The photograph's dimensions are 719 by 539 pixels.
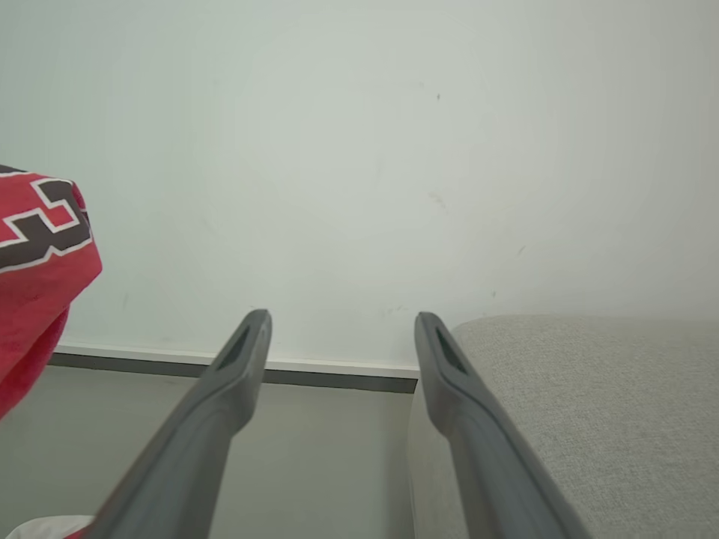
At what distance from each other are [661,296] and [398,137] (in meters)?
0.57

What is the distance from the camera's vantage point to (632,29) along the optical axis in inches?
21.11

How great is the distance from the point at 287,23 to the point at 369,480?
736 millimetres

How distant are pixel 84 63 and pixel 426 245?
2.110 ft

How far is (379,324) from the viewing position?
0.74 meters

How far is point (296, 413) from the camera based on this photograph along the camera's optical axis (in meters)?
0.73

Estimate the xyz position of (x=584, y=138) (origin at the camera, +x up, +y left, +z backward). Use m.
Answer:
(0.205, -0.353, -0.594)

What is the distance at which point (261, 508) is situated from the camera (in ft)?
1.77

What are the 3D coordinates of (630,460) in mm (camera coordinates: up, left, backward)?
(-136, -193, -249)

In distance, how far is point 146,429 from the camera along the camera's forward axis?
0.67 metres

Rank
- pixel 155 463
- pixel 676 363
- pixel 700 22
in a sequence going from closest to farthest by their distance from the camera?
pixel 155 463 < pixel 676 363 < pixel 700 22

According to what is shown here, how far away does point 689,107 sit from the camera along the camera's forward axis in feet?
1.86

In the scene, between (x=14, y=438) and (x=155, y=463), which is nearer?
(x=155, y=463)

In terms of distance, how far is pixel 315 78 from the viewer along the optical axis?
0.58 meters

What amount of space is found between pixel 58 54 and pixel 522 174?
30.74 inches

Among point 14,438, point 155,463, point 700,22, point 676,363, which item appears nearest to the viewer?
point 155,463

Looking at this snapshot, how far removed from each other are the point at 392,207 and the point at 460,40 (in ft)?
0.85

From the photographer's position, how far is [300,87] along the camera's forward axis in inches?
23.20

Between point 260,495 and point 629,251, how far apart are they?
2.499ft

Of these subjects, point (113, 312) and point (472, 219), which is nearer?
point (472, 219)

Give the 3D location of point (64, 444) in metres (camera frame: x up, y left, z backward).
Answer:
(-0.324, 0.550, -0.623)

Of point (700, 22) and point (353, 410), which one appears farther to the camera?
point (353, 410)

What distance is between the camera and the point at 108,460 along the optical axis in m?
0.60
